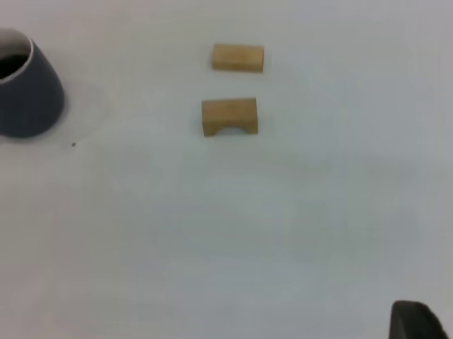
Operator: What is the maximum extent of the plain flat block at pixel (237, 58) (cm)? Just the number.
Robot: 6.6
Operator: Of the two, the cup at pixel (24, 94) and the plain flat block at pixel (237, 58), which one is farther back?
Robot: plain flat block
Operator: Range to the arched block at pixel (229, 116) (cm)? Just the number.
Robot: 57.2
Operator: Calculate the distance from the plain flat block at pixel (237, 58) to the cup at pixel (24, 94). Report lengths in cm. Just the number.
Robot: 25.7
